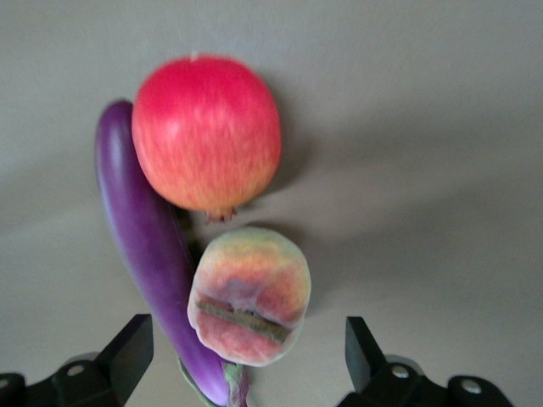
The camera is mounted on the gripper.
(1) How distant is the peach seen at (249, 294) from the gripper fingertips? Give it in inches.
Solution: 0.6 inches.
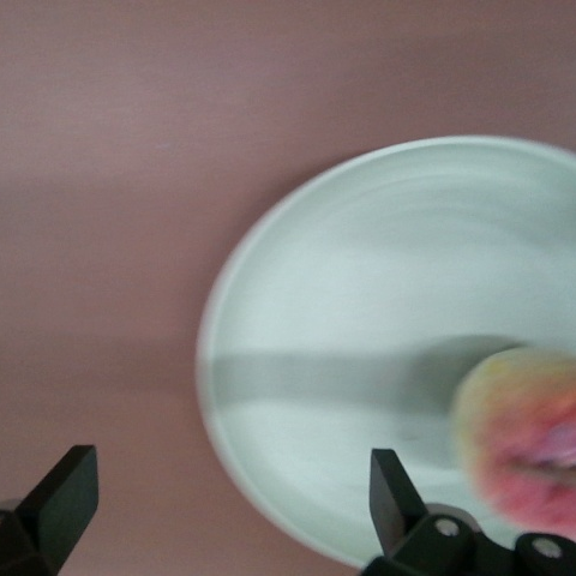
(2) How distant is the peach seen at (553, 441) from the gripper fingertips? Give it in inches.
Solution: 4.7 inches.
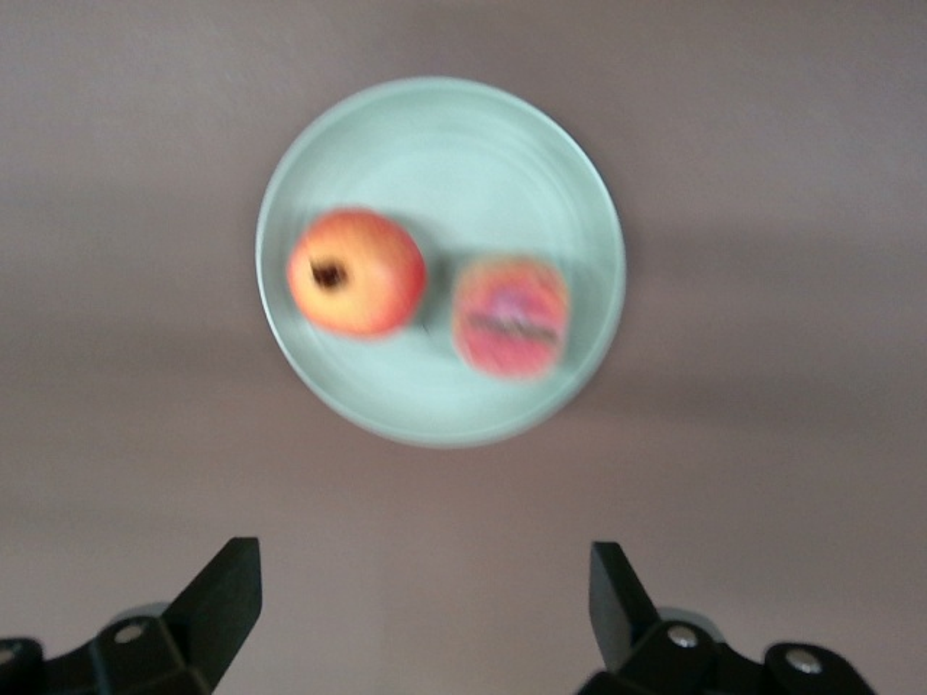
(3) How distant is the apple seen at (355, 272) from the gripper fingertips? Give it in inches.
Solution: 6.8 inches.
